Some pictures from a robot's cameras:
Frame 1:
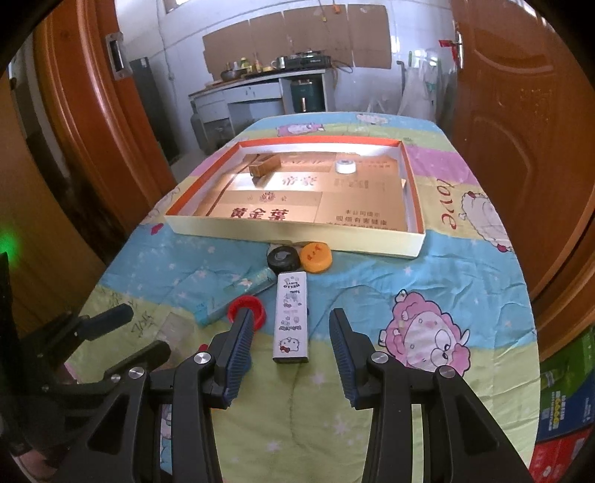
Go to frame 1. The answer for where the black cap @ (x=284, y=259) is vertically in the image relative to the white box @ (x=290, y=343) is up.
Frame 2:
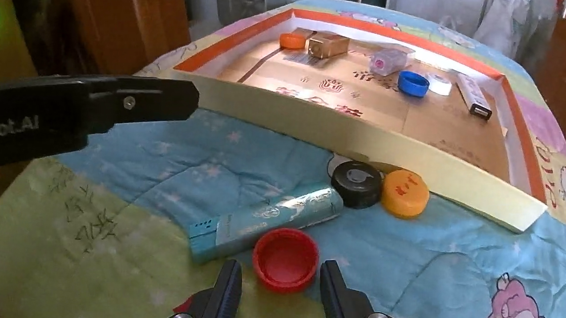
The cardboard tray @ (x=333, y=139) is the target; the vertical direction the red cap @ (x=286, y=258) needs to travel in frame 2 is up.
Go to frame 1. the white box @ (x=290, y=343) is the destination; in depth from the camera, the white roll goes closer
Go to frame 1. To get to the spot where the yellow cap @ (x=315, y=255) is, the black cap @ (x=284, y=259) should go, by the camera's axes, 2.8 cm right, 0.3 cm up and 0.2 cm back.
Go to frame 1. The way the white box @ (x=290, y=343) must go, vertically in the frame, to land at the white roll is up.
